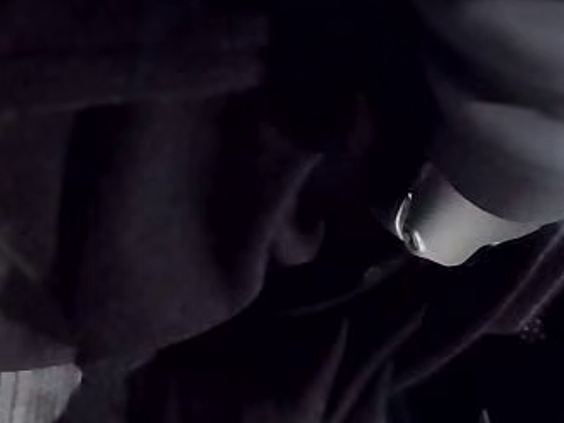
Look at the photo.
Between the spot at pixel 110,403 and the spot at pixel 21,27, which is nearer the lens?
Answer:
spot at pixel 21,27
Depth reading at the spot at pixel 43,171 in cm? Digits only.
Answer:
13.5
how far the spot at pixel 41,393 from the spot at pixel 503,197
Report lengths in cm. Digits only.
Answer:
60.5
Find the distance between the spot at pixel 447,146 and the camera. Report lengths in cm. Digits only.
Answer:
7.7
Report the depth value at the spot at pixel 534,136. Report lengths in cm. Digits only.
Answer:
6.6
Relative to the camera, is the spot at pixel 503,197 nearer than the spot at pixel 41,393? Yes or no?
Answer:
Yes.
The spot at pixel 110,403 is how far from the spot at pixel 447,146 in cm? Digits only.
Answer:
15.1
